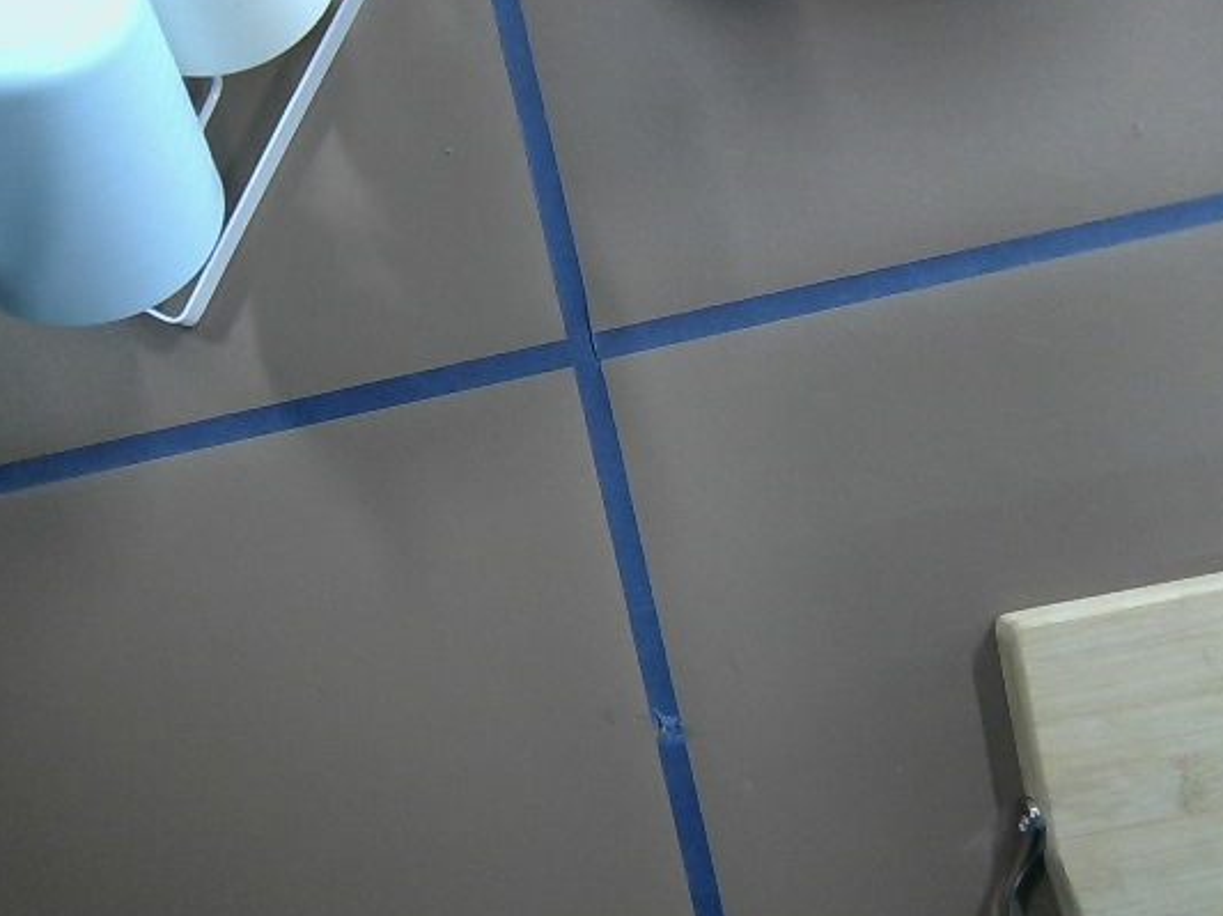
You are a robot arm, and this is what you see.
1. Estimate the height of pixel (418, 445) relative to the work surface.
Its height is 0.0 cm.
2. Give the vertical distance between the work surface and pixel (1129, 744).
Its height is 1.7 cm.
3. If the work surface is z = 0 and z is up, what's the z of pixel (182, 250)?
Its height is 9.4 cm.
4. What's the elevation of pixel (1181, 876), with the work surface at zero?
Its height is 1.8 cm.
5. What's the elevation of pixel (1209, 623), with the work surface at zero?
It's 1.6 cm up.
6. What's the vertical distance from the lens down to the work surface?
The camera is at 36.7 cm.
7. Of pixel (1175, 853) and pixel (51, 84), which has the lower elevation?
Pixel (1175, 853) is lower.
